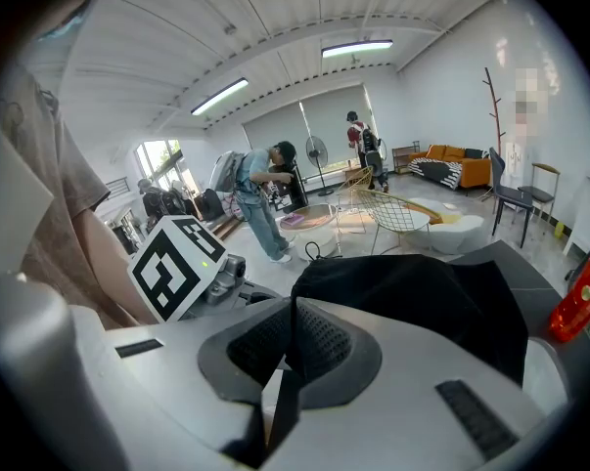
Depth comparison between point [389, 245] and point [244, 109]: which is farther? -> Point [244, 109] is the more distant one.
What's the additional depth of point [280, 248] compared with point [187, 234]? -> Point [280, 248] is 1.7 meters farther back.
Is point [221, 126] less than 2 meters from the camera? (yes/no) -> No
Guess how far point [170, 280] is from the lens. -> Somewhere near 0.1 meters.
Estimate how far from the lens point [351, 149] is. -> Point [351, 149] sits about 3.4 meters away.
